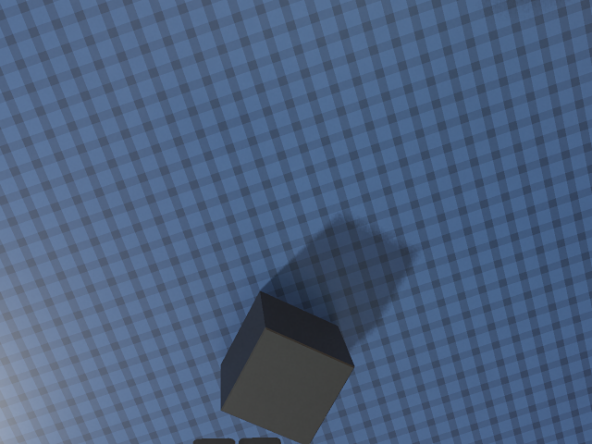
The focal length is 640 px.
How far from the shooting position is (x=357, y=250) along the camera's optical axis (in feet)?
0.817

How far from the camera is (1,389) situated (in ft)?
0.814

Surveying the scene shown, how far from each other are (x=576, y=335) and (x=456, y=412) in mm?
58

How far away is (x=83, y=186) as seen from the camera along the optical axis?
0.757ft

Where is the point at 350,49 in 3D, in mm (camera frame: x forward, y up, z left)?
(229, 62, -19)

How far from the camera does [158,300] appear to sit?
245 millimetres

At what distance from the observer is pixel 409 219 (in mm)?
248

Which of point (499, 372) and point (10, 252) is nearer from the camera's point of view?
point (10, 252)

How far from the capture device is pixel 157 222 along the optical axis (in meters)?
0.237

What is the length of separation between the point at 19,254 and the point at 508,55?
7.68 inches

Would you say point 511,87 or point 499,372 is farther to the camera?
point 499,372

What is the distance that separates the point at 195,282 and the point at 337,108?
8.5cm

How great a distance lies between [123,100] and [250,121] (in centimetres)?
4.6

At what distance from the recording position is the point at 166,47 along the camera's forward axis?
8.73 inches

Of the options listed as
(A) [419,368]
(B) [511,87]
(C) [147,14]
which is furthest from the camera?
(A) [419,368]

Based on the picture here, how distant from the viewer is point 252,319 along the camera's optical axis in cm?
23.7

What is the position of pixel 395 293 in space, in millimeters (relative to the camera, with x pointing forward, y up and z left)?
(256, -28, -39)
